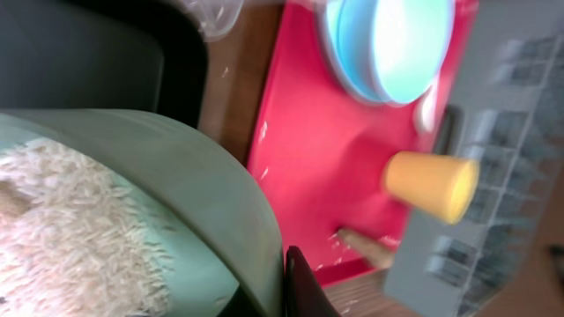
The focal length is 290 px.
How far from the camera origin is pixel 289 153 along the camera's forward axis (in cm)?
25.2

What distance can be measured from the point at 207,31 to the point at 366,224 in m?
0.292

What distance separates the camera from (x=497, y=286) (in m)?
0.612

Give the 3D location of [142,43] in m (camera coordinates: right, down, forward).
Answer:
(-0.078, -0.065, 0.159)

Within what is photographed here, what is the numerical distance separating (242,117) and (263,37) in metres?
0.060

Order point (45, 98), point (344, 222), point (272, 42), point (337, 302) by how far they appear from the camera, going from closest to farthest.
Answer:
point (45, 98) < point (272, 42) < point (344, 222) < point (337, 302)

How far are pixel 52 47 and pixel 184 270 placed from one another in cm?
12.3

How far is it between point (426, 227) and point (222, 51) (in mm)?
393

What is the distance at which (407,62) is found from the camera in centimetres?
27.1

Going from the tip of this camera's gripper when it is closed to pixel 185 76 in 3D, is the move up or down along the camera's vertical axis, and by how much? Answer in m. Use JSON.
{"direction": "up", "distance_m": 0.082}

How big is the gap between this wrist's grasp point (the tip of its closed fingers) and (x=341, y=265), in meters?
0.278

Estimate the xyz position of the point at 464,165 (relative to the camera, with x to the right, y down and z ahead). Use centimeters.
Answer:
(18.9, 0.6, 29.4)

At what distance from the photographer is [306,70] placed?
24.0 centimetres

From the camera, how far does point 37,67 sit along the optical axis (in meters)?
0.134

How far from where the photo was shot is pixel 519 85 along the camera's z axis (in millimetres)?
361

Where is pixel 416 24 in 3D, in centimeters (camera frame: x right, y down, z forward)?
(12.8, -13.0, 27.2)

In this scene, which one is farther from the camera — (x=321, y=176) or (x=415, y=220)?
(x=415, y=220)

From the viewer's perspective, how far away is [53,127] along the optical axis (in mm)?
64

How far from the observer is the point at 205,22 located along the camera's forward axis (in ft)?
0.580

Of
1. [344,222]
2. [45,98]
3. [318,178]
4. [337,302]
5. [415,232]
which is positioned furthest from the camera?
[415,232]

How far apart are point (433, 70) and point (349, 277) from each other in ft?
0.804

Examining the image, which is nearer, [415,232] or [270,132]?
[270,132]

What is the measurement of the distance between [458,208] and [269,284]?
1.092 ft

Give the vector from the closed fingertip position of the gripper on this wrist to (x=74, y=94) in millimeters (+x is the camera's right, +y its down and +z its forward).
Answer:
(-106, -67, 50)

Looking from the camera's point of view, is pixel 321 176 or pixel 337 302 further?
pixel 337 302

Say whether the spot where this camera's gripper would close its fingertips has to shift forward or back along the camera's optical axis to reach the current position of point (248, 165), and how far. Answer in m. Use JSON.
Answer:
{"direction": "forward", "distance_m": 0.130}

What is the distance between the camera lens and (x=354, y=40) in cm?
21.4
